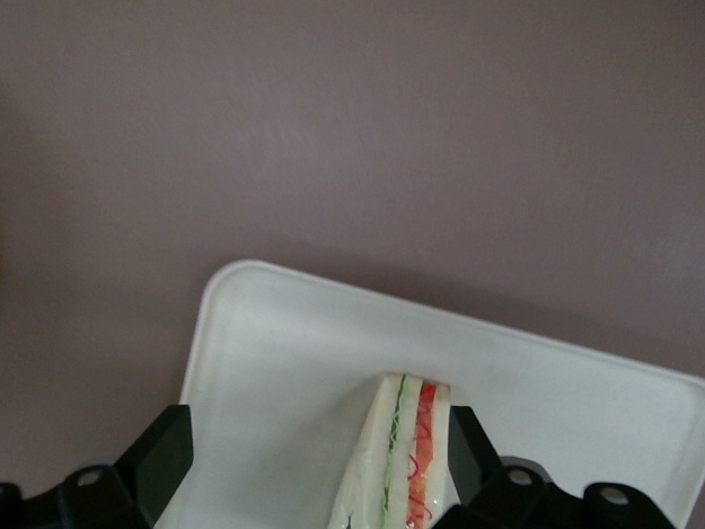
How far does the sandwich located at (403, 459) lie from the point of view of this shot in cm?
Roughly 26.4 centimetres.
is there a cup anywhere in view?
no, there's no cup in view.
Quick one: depth of the tray located at (287, 335) in cm?
Roughly 30.8 centimetres.
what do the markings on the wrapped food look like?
it has green and red stripes with squiggly lines between pale bands.
Can you tell how far the spot at (634, 117) is from the camera in cm?
Roughly 29.2 centimetres.
From the camera's point of view, is the spot at (328, 341) or the spot at (521, 490) farther away?
The spot at (328, 341).
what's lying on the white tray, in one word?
sandwich
